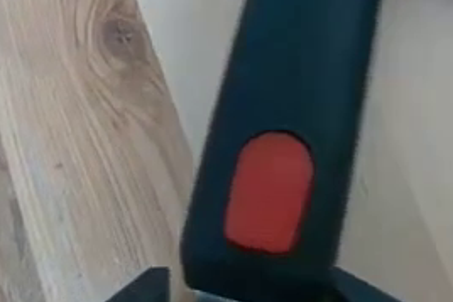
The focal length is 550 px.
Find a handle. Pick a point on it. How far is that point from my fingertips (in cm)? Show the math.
Where the fingertips would meet: at (247, 291), depth ≈ 11.0 cm
Handle: at (272, 179), depth ≈ 7.9 cm
Ahead = object depth - fingertip depth = 7.9 - 11.0 = -3.1 cm
Right of the fingertips ≈ 0.1 cm
Down from the fingertips ≈ -2.1 cm
Total distance = sqrt(ahead^2 + right^2 + down^2) = sqrt((-3.1)^2 + 0.1^2 + (-2.1)^2) = 3.7 cm
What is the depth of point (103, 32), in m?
0.139
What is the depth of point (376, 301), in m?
0.086
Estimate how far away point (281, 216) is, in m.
0.078
